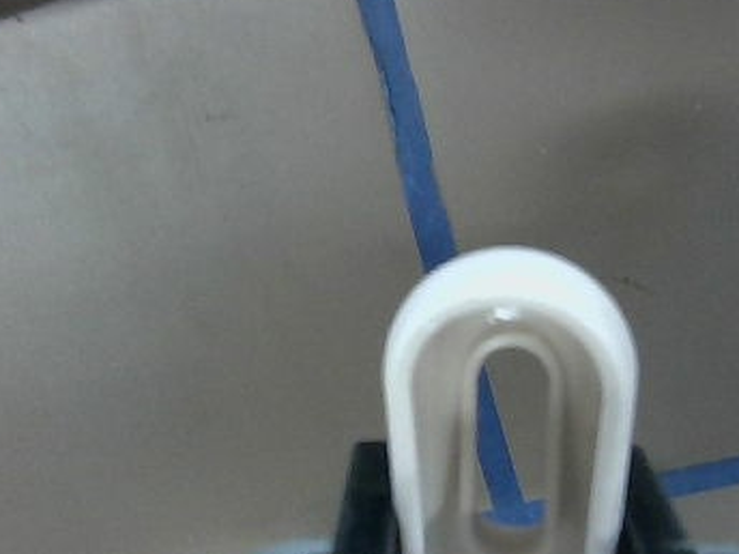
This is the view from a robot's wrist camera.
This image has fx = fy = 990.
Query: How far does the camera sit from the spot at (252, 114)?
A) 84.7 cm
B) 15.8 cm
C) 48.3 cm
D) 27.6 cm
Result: D)
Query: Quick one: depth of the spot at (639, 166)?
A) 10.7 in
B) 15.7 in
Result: A)
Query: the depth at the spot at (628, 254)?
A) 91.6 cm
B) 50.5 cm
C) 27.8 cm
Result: C)
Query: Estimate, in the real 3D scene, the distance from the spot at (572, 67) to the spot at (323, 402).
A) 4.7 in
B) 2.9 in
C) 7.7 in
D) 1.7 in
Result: A)
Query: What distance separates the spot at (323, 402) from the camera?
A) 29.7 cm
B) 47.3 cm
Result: A)
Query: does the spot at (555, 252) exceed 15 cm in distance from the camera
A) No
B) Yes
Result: B)
